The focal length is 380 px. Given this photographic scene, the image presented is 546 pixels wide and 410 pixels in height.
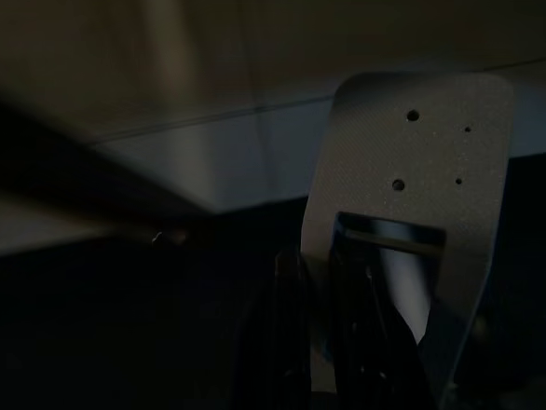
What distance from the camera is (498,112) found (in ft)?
0.326

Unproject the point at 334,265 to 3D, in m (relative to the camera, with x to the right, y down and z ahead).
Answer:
(0.016, 0.016, 0.099)

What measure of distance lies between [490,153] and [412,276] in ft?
0.125

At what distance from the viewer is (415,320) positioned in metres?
0.099

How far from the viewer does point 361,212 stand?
0.342 ft

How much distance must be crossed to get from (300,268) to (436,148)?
49 mm

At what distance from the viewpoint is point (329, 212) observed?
10.7 centimetres

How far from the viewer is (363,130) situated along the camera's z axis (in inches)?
4.30

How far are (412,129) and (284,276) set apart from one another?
5.4 cm

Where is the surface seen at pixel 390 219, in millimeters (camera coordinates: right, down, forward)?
(32, 4, 102)

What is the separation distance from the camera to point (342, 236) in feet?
0.346

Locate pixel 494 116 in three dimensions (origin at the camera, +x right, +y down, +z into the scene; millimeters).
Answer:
(59, -24, 100)

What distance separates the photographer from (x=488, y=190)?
0.096m

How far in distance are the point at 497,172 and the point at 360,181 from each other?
0.035m

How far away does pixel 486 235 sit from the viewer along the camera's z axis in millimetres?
94

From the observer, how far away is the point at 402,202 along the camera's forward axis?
0.102m
